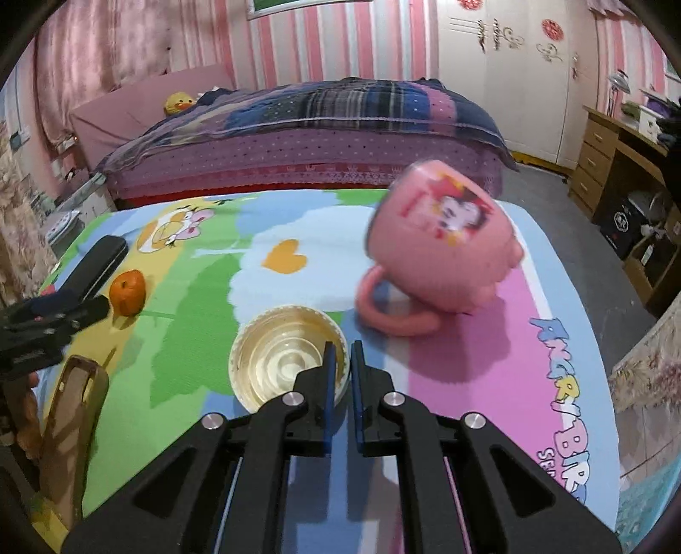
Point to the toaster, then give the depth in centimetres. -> I can't tell, because I don't see any toaster.
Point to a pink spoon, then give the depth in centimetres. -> There isn't a pink spoon in this view.
Give a pixel on the orange, and its distance along the optical axis in centimetres. -> x=128, y=292, 16 cm
Point x=253, y=167 — depth? A rough figure will do. -> Approximately 91 cm
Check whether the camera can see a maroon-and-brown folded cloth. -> No
Find a pink mug and give the pixel. -> x=443, y=252
